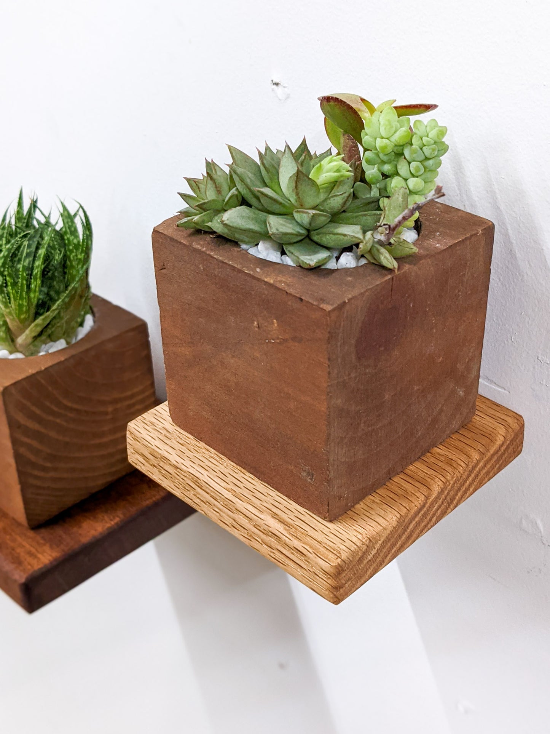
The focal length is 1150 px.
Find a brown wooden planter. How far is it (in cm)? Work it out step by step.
Location: (326, 355)
Edge pixels: (167, 370), (481, 343)
Span in the image = √((481 - 167)² + (370 - 343)²) = 315 px
Real span ≈ 11.8 cm
Distance = focal length × real span / span in the image = 1150 × 11.8 / 315 = 43.1 cm
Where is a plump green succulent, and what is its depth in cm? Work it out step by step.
Location: (295, 203)
Edge pixels: (192, 180), (378, 212)
Span in the image = √((378 - 192)² + (212 - 180)²) = 189 px
Real span ≈ 6.8 cm
Distance = focal length × real span / span in the image = 1150 × 6.8 / 189 = 41.4 cm
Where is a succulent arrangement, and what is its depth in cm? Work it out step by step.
Location: (327, 187)
Edge pixels: (177, 224), (446, 150)
Span in the image = √((446 - 177)² + (224 - 150)²) = 279 px
Real span ≈ 10.1 cm
Distance = focal length × real span / span in the image = 1150 × 10.1 / 279 = 41.6 cm
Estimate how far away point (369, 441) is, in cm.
43.4
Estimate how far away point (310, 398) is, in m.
0.415
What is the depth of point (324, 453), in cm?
42.2
